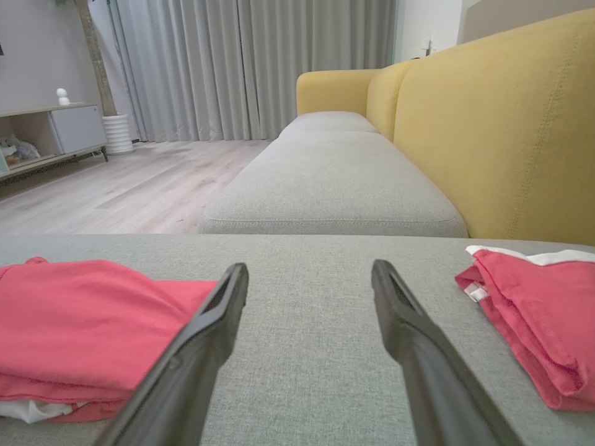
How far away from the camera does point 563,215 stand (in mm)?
480

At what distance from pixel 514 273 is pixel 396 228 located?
1.087 ft

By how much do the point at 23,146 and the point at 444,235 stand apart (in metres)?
2.852

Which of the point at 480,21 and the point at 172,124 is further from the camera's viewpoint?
the point at 172,124

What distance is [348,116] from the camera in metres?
2.259

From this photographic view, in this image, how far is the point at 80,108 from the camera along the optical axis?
2.524 metres

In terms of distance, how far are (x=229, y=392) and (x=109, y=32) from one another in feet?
14.050

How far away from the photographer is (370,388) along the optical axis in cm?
19.5

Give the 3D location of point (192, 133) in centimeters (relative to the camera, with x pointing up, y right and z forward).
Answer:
(106.8, -125.8, 378.8)

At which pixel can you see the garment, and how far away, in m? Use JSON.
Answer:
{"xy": [51, 323], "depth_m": 0.214}

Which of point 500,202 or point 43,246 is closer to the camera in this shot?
point 43,246

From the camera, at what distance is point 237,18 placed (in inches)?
129.62

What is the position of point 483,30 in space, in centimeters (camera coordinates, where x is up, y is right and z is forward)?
(81.2, 78.2, 130.3)

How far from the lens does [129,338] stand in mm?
200

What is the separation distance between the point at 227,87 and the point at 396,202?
3.439 metres

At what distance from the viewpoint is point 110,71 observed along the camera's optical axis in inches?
131.21

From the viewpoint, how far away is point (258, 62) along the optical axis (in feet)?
11.278

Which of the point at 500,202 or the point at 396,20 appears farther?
the point at 396,20
